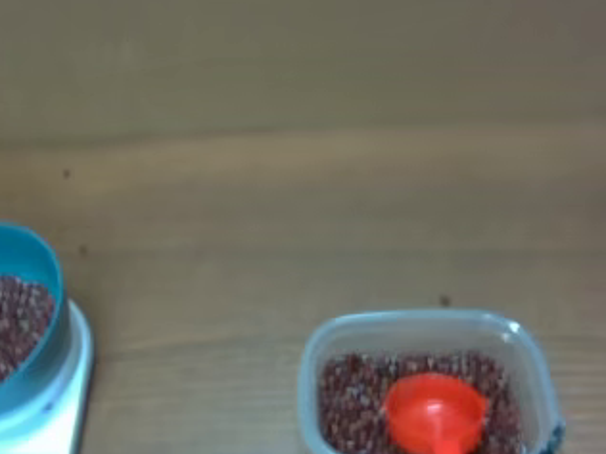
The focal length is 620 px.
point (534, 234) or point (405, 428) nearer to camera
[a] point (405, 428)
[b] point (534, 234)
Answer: [a] point (405, 428)
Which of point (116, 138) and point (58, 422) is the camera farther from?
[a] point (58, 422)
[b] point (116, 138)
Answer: [b] point (116, 138)
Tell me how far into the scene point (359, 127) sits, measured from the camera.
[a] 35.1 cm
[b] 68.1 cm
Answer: [b] 68.1 cm
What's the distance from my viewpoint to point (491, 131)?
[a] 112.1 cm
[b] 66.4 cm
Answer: [b] 66.4 cm
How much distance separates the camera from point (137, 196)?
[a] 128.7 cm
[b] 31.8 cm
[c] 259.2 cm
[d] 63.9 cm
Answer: [d] 63.9 cm
